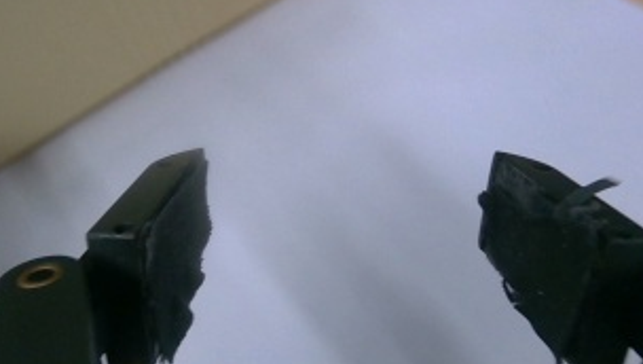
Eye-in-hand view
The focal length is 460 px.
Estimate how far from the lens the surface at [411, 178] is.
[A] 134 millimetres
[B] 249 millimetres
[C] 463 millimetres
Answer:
[B]
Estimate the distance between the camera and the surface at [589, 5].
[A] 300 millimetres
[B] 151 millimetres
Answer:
[A]
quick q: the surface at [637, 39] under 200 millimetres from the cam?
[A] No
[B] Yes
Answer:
[A]
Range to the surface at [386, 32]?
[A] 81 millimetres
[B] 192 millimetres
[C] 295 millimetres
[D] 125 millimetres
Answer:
[C]
